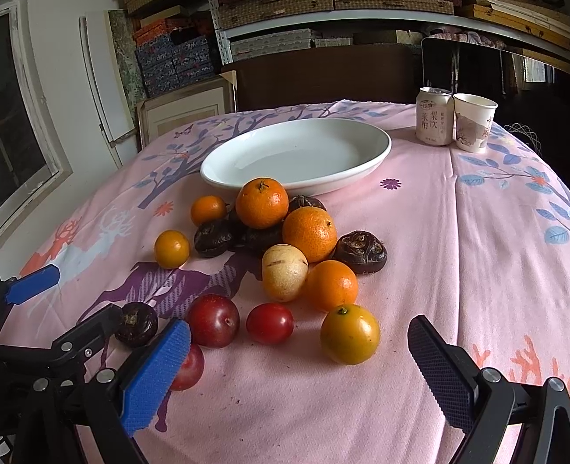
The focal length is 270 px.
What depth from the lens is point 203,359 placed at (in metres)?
0.163

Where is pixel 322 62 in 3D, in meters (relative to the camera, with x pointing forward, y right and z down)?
(1.014, 0.155, -0.751)

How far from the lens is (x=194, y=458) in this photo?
0.372 feet

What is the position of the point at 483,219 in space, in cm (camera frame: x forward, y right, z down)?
(22.3, 20.2, -1.5)

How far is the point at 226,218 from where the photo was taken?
284 mm

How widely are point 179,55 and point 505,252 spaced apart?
64.52 inches

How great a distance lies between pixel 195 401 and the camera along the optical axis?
14.8 centimetres

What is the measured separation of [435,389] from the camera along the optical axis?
0.239ft

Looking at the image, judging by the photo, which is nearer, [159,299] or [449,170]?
[159,299]

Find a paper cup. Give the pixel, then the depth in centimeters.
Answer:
(473, 121), 30.2 centimeters

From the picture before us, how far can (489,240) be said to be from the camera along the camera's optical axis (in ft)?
0.658

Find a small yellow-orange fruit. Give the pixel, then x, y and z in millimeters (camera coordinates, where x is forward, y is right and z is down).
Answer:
(349, 333), at (139, 35, 56)

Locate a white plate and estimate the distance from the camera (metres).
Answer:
(298, 154), 0.391 metres

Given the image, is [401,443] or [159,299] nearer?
[401,443]

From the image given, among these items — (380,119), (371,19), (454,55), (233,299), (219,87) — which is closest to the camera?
(233,299)

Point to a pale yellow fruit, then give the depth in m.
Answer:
(284, 272), 0.180 m

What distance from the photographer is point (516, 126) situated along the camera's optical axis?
0.791 meters

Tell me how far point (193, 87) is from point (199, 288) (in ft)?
4.282

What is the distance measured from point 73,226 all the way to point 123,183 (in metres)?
0.132

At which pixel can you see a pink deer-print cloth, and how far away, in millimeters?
(495, 251), 189 millimeters

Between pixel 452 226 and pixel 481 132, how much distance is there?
0.690ft

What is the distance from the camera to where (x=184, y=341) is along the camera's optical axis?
10.2 centimetres

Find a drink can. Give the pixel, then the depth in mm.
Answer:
[433,115], 340 mm
